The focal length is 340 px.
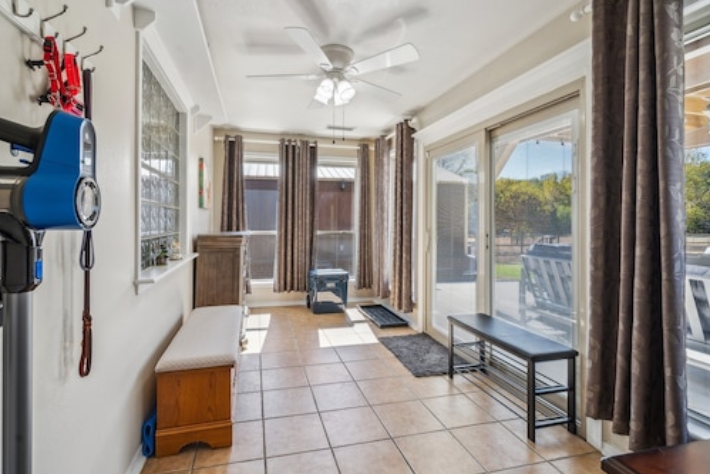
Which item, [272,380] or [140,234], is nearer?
[140,234]

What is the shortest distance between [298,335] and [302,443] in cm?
186

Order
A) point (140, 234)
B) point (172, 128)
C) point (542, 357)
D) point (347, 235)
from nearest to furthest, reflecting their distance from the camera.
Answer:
point (140, 234) → point (542, 357) → point (172, 128) → point (347, 235)

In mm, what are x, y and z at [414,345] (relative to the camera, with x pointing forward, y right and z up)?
(3583, 592, -1107)

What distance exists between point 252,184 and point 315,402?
138 inches

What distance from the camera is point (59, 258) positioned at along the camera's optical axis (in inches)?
39.6

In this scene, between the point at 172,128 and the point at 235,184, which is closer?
the point at 172,128

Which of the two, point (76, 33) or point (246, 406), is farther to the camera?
point (246, 406)

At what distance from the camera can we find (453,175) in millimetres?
3525

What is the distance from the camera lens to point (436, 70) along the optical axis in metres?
2.93

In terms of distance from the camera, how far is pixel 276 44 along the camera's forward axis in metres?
2.45

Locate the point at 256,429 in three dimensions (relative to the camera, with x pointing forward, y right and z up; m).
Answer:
(2.09, -0.61, -1.18)

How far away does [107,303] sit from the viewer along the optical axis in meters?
1.34

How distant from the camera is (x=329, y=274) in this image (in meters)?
4.74

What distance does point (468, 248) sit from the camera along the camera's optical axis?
3.27m

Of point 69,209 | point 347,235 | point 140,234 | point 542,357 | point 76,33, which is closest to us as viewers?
point 69,209

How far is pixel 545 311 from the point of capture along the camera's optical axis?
2505mm

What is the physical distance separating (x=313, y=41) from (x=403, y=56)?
1.91 ft

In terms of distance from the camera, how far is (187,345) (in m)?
2.04

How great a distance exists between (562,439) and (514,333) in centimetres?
63

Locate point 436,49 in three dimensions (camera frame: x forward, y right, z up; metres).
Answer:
(2.58, 0.58, 1.39)

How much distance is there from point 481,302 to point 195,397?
2.30 meters

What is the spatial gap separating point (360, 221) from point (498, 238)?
8.57ft
